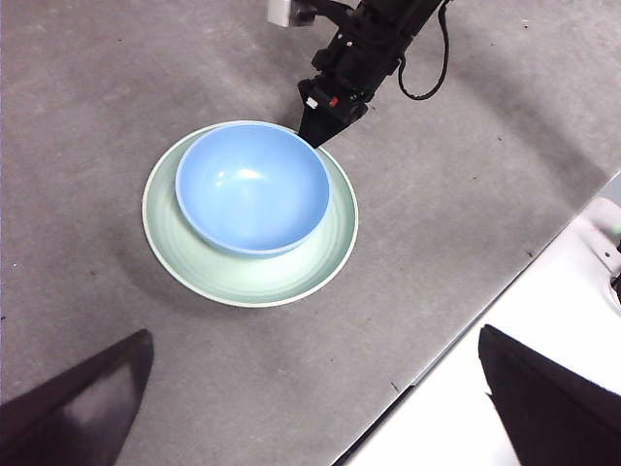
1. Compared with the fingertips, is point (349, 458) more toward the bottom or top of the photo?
Point (349, 458) is closer to the bottom edge than the fingertips.
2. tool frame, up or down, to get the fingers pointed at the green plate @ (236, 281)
The gripper should go down.
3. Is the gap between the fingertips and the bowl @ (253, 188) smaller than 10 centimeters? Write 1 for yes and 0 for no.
0
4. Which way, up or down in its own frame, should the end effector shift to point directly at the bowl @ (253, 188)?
Shift down.
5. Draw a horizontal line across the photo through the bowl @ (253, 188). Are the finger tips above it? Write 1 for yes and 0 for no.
0.
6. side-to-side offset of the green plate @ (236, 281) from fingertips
7.4 centimeters left, roughly.
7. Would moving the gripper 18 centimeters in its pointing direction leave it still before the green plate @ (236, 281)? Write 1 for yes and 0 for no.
1
